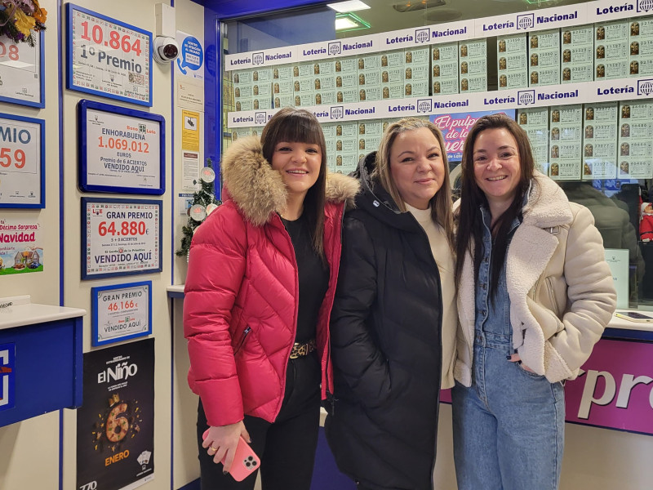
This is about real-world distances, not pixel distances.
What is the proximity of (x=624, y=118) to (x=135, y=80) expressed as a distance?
8.08 ft

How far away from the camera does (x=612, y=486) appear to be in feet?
7.68

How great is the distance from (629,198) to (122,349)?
2.66 meters

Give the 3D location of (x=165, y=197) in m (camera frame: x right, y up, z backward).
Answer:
(-0.92, 0.27, -3.09)

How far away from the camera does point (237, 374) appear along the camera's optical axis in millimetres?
1653

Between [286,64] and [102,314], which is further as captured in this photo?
[286,64]

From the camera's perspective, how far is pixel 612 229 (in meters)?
2.57

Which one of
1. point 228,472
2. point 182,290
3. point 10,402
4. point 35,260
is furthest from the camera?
point 182,290

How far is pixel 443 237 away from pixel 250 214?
0.71m

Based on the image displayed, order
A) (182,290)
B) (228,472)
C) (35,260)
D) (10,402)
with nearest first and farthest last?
(228,472), (10,402), (35,260), (182,290)

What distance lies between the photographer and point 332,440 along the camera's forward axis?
187cm

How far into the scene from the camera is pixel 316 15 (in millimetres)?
3281

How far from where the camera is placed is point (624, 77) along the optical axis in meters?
2.54

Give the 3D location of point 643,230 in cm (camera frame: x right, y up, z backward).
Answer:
(146, 7, -249)

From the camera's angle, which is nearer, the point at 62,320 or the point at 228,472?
the point at 228,472

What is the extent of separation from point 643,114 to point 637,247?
2.03ft

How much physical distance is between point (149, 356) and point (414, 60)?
2229mm

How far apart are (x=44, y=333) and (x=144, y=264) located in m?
0.88

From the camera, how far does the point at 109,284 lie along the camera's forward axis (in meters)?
2.77

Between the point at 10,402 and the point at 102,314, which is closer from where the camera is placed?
the point at 10,402

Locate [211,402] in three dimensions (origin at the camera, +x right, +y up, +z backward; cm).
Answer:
(-34, -46, -159)

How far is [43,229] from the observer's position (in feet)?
8.04

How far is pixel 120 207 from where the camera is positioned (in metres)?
2.81
